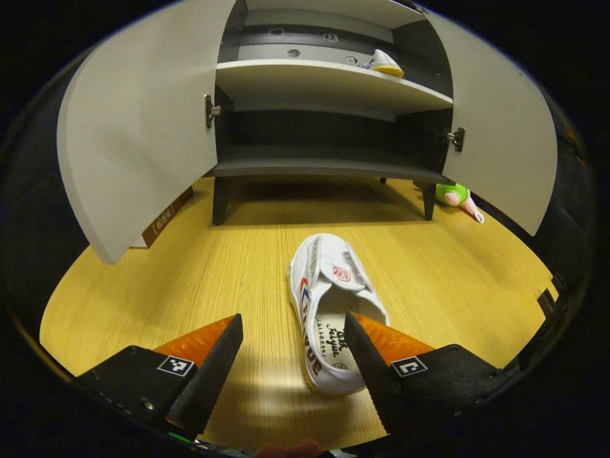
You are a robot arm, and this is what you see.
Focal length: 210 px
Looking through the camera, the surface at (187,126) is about 17.0 cm away.
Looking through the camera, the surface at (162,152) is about 13.6 cm away.
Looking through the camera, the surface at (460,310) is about 20.0 cm away.
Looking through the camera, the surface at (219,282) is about 24.3 cm away.
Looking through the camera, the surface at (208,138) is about 23.8 cm away.
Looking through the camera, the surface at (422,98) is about 27.5 cm away.
